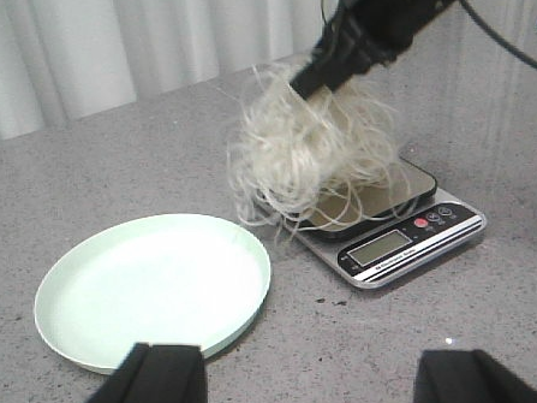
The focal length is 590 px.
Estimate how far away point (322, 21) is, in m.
0.962
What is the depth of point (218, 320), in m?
0.445
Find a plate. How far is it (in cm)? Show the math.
Position in the image: (177, 278)
Edges: (34, 310), (269, 271)
Size in the image = sqrt((269 - 34)**2 + (310 - 271)**2) = 238 px
True size ~ 18.0 cm
Depth = focal length * true size / size in the image = 590 * 18.0 / 238 = 44.6 cm
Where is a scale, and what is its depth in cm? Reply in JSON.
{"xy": [423, 221], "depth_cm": 51.5}
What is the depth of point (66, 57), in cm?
75.2
